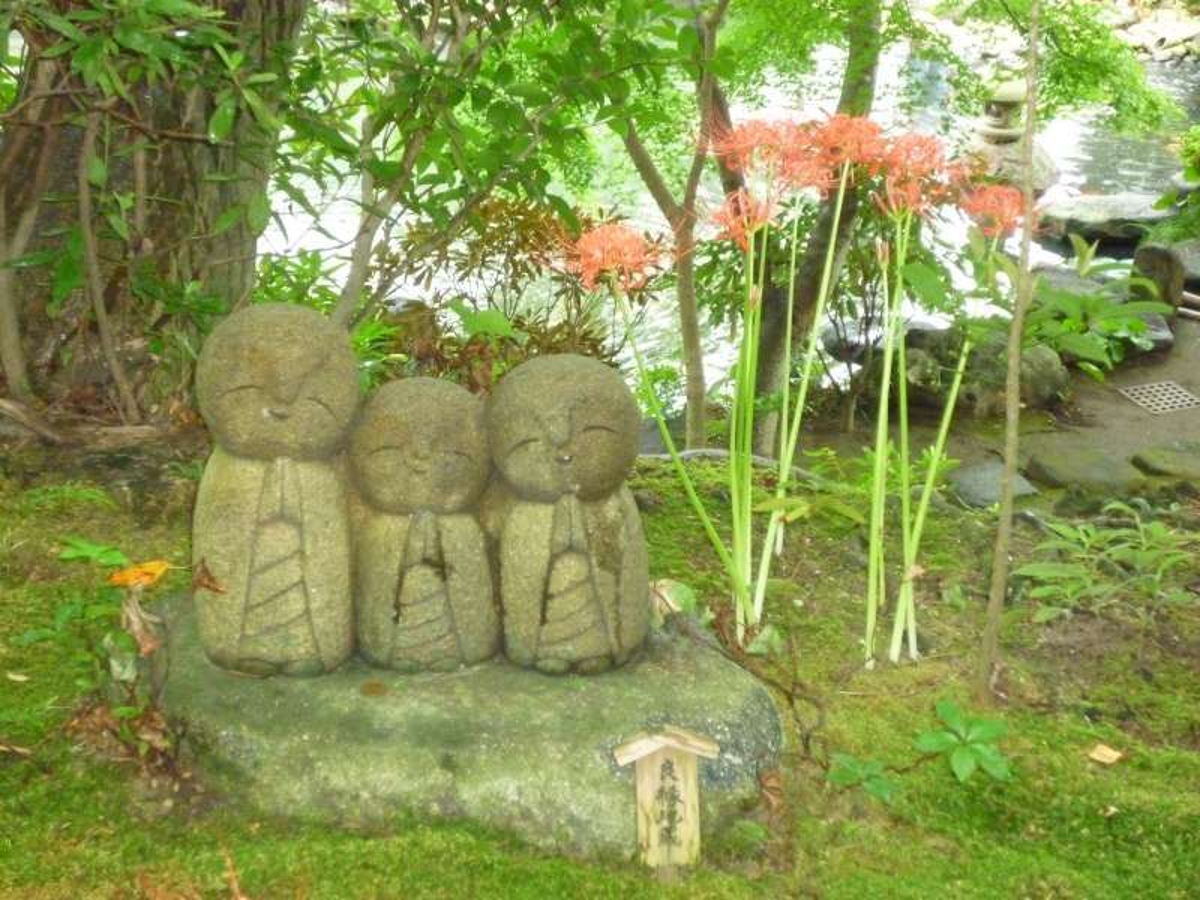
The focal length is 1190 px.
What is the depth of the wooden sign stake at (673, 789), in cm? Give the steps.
Endpoints: (666, 726), (666, 870)
Actual size ≈ 27.5 cm
Size in the image = 870 - 726 = 144 px
Depth = focal length × actual size / size in the image = 1190 × 27.5 / 144 = 227.3 cm
